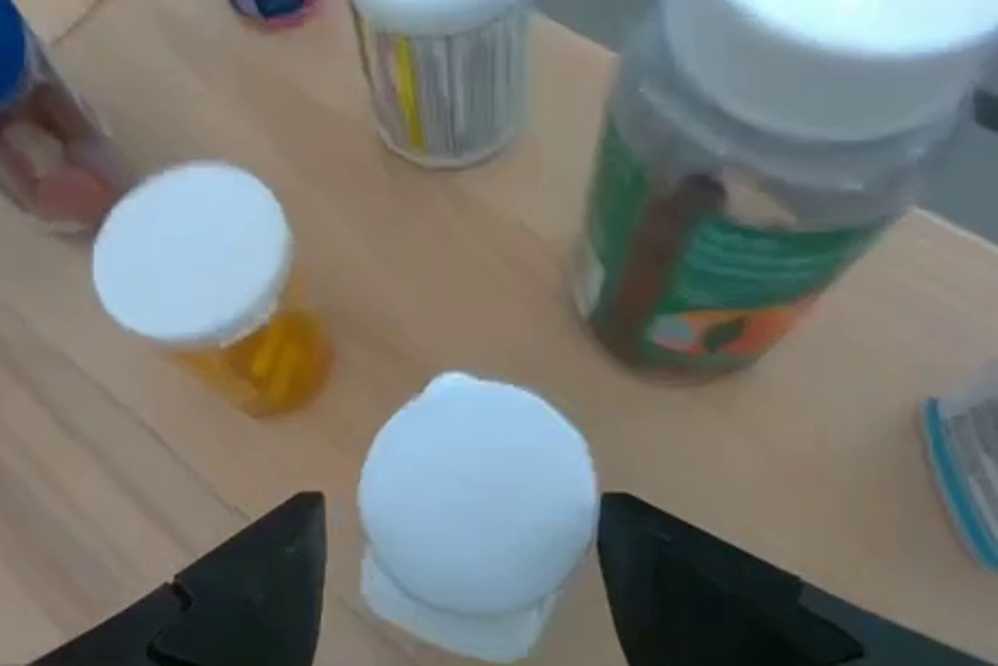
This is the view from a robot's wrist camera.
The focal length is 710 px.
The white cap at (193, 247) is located 9 centimetres from the end effector's fingertips.
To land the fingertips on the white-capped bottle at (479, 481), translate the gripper 0 centimetres to the right, 0 centimetres up and 1 centimetre forward.
